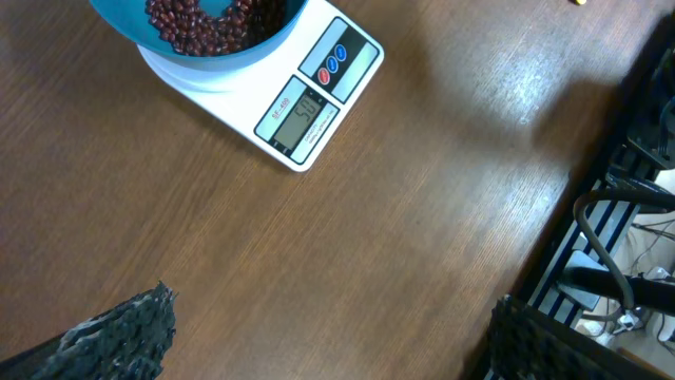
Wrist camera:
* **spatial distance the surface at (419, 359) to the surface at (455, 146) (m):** 0.224
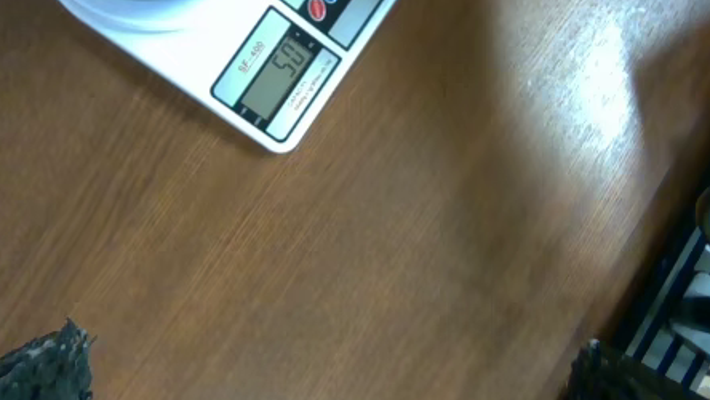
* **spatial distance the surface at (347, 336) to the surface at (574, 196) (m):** 0.188
